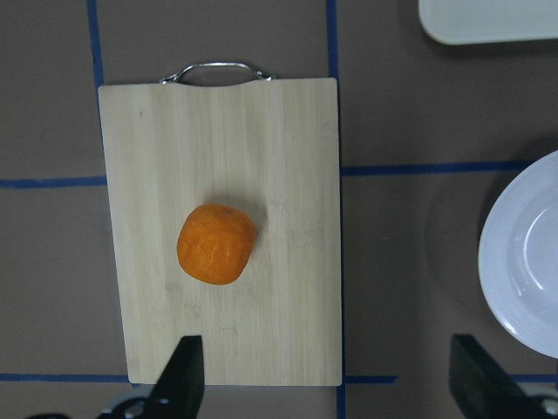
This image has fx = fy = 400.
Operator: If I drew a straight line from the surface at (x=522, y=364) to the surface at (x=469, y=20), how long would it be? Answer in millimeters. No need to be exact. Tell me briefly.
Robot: I get 370 mm.
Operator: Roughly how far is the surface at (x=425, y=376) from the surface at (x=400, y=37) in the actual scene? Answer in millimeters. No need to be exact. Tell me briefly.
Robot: I'd say 367 mm.
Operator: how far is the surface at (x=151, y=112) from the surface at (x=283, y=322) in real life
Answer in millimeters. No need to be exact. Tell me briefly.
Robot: Looks like 270 mm.
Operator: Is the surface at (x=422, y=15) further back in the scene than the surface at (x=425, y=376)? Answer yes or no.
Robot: no
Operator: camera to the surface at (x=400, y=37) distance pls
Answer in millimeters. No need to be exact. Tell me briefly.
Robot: Approximately 400 mm.
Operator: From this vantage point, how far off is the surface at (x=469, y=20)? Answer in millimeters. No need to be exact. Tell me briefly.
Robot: Roughly 390 mm.
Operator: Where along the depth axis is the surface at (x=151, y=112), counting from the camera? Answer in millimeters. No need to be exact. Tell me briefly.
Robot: The camera is 426 mm from the surface at (x=151, y=112).
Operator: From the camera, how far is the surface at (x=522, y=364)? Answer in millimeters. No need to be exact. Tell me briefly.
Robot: The camera is 448 mm from the surface at (x=522, y=364).
